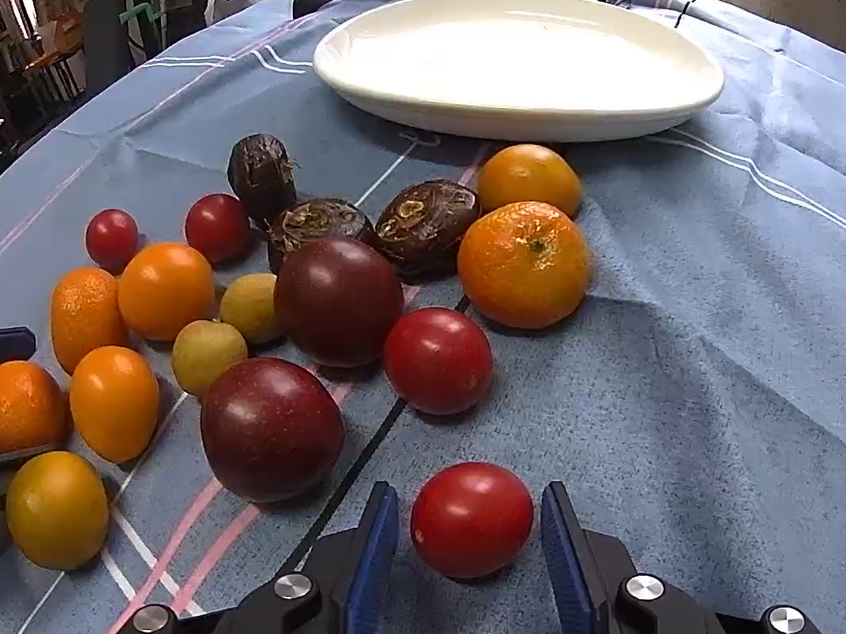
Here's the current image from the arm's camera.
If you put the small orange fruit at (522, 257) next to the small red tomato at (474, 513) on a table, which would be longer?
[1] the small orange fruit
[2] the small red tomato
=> [1]
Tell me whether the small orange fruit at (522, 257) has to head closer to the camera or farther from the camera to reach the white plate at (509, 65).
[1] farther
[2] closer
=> [1]
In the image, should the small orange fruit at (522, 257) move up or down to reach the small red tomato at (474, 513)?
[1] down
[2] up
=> [1]
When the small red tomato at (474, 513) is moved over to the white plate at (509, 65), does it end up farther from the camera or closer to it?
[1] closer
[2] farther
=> [2]
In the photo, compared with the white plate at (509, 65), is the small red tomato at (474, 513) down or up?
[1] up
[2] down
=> [2]
